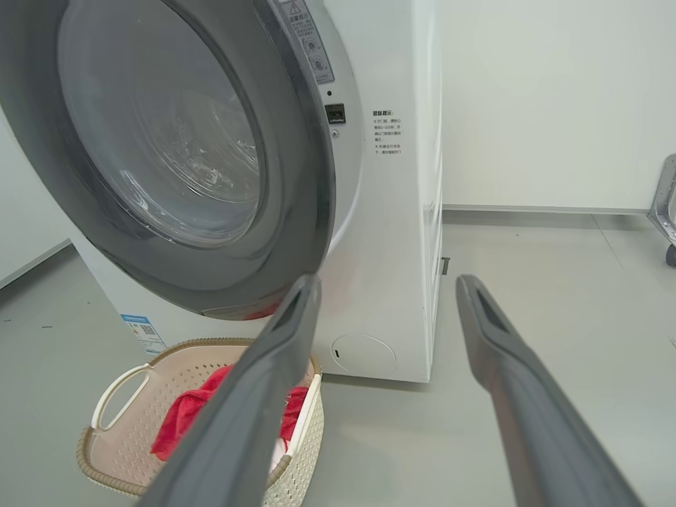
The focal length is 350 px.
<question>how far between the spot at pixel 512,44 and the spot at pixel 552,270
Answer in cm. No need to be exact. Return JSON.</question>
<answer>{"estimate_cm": 52}</answer>
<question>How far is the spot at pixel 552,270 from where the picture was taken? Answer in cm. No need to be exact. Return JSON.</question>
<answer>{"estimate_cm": 80}</answer>
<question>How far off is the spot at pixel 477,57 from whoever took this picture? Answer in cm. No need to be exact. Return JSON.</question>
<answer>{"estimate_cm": 78}</answer>
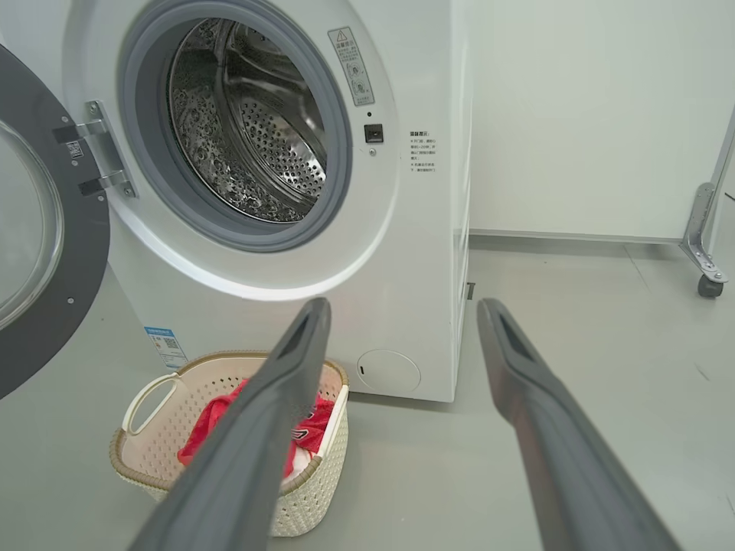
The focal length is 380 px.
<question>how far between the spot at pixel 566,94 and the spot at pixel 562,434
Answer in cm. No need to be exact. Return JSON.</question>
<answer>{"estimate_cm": 97}</answer>
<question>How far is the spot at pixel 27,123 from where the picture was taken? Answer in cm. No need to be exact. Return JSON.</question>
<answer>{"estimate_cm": 45}</answer>
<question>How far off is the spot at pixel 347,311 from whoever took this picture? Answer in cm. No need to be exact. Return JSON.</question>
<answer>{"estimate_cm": 55}</answer>
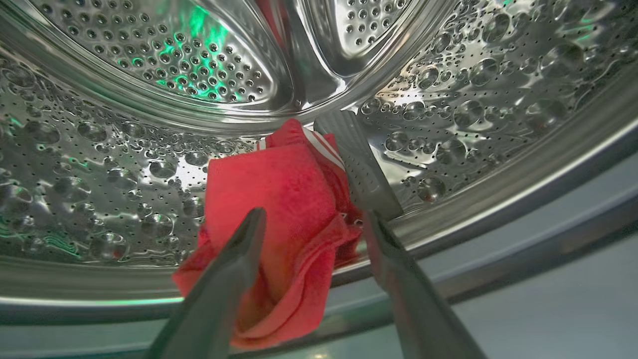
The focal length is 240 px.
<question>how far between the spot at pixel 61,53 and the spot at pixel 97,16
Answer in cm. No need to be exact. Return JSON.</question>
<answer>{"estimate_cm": 6}</answer>
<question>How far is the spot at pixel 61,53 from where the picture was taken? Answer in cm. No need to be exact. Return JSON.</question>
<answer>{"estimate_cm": 24}</answer>
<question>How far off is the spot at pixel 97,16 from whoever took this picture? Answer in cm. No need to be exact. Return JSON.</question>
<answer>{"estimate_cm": 22}</answer>
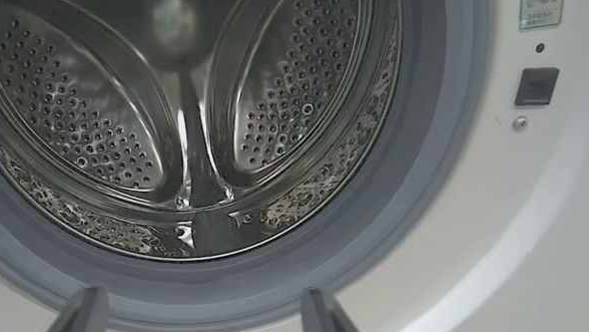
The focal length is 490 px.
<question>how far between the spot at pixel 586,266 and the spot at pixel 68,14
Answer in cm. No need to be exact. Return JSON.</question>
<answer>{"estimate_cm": 55}</answer>
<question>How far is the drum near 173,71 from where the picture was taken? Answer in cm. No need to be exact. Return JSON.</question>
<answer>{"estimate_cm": 59}</answer>
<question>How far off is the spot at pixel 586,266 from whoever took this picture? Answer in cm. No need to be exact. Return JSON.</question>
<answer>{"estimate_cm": 35}</answer>
